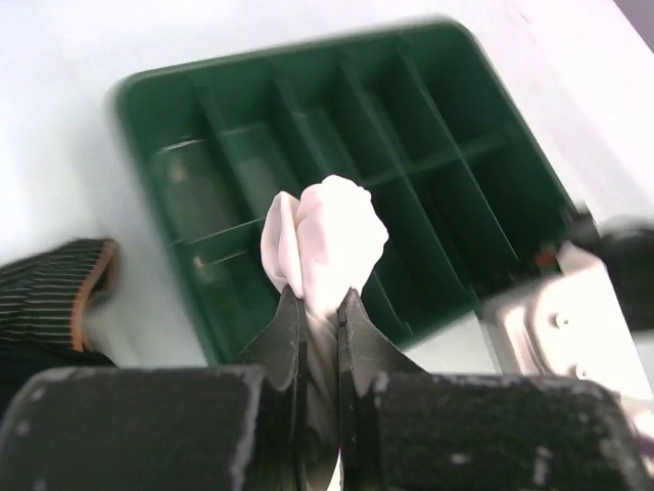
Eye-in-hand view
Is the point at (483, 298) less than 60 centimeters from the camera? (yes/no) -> yes
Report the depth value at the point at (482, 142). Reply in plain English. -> The estimated depth of the point at (482, 142) from the camera is 34.6 centimeters.
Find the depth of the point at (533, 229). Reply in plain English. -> The estimated depth of the point at (533, 229) from the camera is 33.8 centimeters.
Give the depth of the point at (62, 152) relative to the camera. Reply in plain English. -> The distance from the camera to the point at (62, 152) is 32.0 centimeters.
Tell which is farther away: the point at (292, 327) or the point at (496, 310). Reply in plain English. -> Of the two, the point at (292, 327) and the point at (496, 310), the farther is the point at (496, 310).
